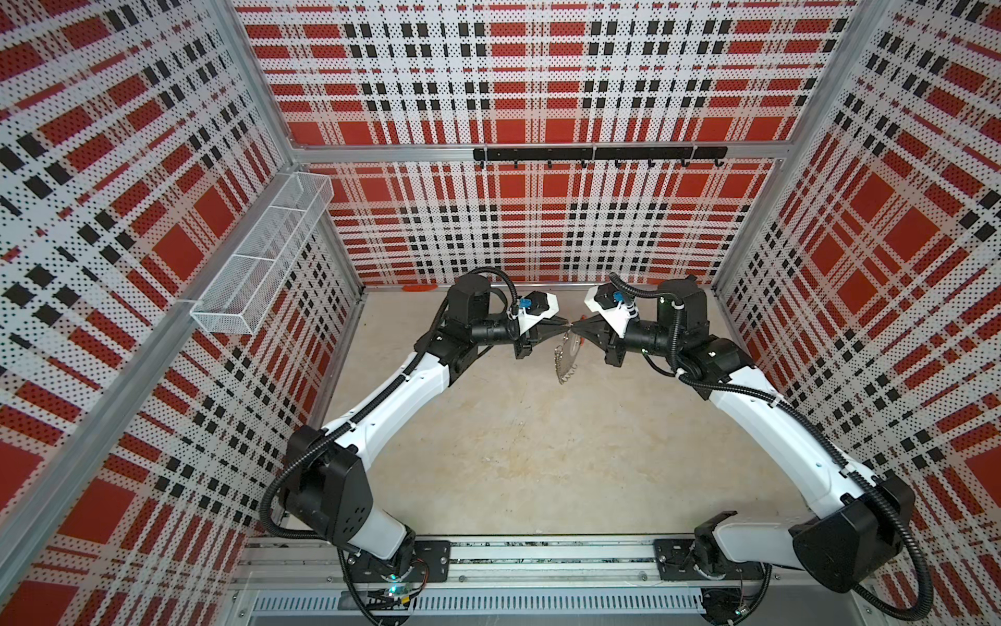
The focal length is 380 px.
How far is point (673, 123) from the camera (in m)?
0.89
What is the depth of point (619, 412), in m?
0.96
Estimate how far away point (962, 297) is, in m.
0.58
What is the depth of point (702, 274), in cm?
124.9
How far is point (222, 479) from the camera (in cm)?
71.5
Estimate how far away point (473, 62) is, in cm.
79.4
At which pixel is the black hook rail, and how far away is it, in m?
(584, 155), 0.913 m
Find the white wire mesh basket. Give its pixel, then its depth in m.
(243, 292), 0.710 m
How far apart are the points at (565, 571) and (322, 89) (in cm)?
111.9
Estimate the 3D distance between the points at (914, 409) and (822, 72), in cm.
70.1
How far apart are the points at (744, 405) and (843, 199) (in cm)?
61.5
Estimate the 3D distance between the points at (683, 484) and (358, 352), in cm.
91.1
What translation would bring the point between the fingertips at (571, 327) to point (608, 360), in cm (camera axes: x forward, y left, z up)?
-5.1, -5.6, -5.6
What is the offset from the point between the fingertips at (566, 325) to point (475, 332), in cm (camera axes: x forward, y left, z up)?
-6.8, 16.1, -1.1
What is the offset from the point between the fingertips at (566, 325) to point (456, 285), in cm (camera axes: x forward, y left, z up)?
-11.3, 18.5, 6.4
